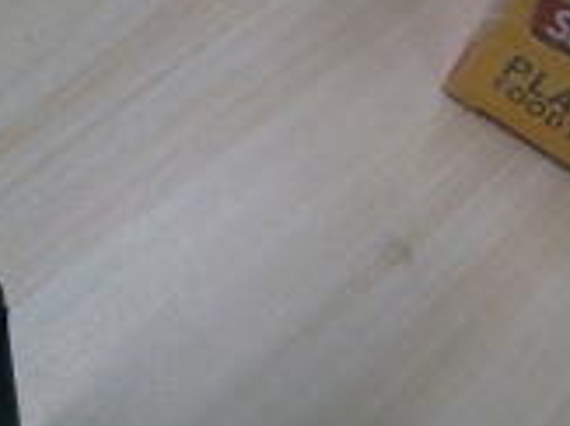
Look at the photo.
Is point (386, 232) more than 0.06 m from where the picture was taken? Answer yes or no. Yes.
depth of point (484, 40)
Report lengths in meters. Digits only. 0.152
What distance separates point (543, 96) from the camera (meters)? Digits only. 0.154
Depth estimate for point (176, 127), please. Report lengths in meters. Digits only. 0.152
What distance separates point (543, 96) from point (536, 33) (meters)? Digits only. 0.014
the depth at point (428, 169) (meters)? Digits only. 0.159
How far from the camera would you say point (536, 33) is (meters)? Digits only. 0.145
